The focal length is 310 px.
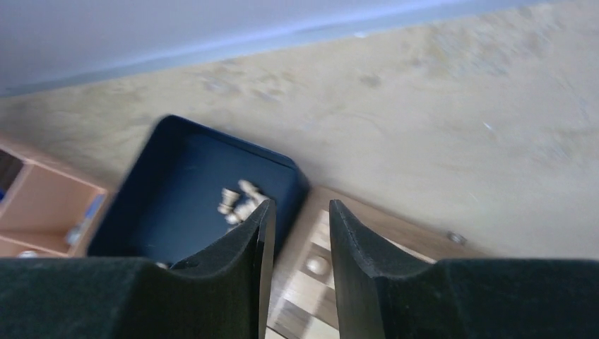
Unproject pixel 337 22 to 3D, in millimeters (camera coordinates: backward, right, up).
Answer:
(-401, 42, 200)

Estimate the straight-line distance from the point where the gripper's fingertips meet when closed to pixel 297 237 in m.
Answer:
0.162

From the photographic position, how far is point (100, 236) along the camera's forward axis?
1.072ft

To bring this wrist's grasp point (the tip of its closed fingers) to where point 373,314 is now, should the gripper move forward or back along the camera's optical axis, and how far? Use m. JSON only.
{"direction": "back", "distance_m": 0.094}

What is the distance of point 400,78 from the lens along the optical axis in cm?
35.5

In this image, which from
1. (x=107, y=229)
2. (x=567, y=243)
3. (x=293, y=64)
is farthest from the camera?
(x=293, y=64)

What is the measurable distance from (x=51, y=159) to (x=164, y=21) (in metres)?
0.240

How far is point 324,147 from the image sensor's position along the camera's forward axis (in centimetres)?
35.2

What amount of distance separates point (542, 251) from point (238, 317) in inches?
12.35

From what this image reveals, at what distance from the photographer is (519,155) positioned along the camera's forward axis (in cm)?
30.2

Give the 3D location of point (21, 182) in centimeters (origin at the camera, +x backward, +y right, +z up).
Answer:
(-32.5, -30.4, -0.9)

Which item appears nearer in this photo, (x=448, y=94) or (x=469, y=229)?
(x=469, y=229)

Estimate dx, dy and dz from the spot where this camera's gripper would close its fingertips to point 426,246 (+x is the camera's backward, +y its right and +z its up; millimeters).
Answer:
(-126, 111, -50)

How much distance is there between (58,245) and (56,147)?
0.177 meters

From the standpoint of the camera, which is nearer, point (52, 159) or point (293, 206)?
point (293, 206)

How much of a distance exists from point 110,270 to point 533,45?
0.430 metres

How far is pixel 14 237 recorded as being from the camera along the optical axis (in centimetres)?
32.3

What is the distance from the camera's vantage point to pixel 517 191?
294 mm

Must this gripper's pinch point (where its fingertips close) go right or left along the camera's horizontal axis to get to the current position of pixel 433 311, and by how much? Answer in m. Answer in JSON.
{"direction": "right", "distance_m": 0.017}

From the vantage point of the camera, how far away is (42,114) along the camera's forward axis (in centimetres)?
47.7

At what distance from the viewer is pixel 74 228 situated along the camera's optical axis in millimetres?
358

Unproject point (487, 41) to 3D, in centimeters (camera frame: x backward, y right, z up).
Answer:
(-34.4, 20.6, 15.1)

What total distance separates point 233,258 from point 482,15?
16.21 inches

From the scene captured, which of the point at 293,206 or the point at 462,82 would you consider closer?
the point at 293,206

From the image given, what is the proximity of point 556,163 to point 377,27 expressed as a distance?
0.249 m

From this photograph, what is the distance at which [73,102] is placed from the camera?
46.8cm

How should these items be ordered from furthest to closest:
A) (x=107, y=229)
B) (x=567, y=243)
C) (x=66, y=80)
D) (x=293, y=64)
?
1. (x=66, y=80)
2. (x=293, y=64)
3. (x=107, y=229)
4. (x=567, y=243)
